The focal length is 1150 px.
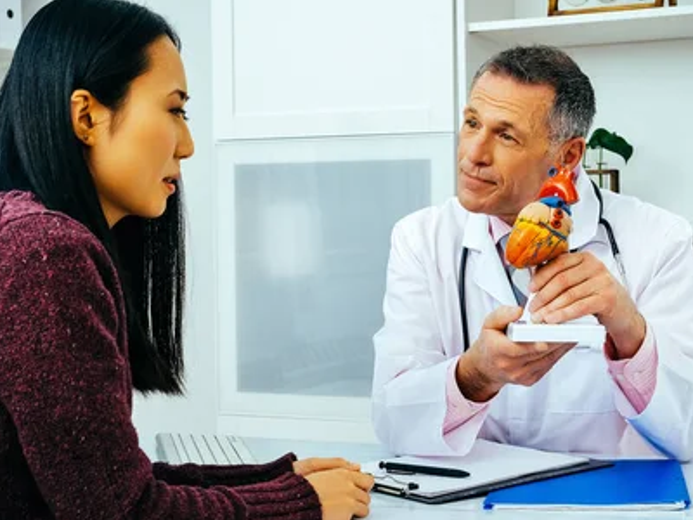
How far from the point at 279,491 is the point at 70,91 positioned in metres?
0.48

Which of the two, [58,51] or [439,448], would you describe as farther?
[439,448]

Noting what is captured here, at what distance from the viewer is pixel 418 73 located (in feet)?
9.07

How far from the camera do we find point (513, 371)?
160 centimetres

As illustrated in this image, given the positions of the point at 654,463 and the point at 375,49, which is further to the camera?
the point at 375,49

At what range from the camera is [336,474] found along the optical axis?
1311 millimetres

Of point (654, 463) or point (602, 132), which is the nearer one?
point (654, 463)

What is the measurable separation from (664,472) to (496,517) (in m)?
0.31

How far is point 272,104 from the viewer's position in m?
2.94

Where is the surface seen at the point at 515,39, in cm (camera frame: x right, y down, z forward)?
(43, -56, 289)

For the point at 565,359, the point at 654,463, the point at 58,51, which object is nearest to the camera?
the point at 58,51

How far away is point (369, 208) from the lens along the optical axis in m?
2.89

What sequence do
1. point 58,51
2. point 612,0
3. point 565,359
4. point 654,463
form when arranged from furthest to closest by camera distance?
point 612,0 > point 565,359 > point 654,463 > point 58,51

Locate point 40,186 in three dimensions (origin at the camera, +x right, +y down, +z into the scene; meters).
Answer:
(-0.31, -0.08, 1.18)

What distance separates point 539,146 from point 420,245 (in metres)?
0.28

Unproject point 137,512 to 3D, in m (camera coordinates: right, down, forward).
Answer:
(-0.20, 0.24, 1.10)

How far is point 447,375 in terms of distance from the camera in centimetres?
170

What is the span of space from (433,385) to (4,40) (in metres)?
2.11

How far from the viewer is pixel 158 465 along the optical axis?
139 cm

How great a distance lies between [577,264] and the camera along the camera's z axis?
1.50 meters

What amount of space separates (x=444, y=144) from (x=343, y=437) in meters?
0.78

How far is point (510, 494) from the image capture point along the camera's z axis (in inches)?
53.7

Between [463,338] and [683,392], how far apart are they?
1.46 feet
